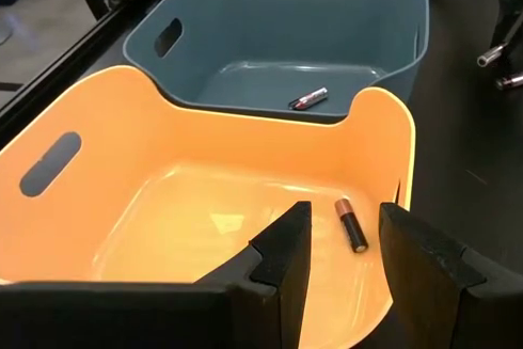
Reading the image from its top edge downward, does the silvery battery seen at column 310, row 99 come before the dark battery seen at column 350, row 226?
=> Yes.
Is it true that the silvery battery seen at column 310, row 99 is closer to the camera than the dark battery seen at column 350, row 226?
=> No.
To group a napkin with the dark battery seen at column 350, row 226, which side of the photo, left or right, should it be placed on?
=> Right.
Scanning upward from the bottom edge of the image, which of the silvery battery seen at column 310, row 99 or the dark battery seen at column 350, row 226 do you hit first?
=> The dark battery.
